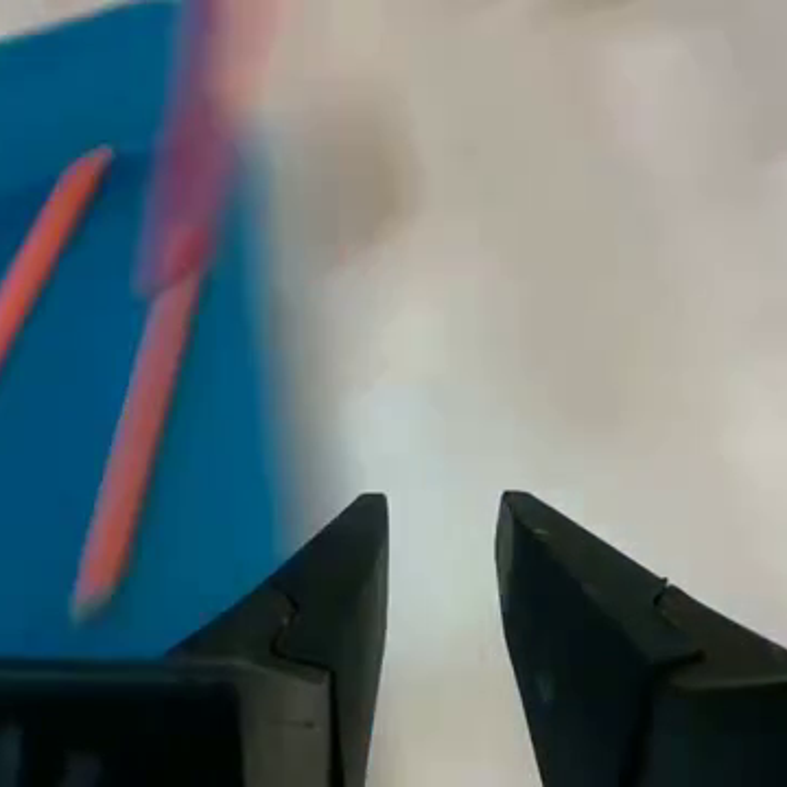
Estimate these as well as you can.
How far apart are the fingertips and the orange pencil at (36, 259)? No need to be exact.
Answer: 11 inches
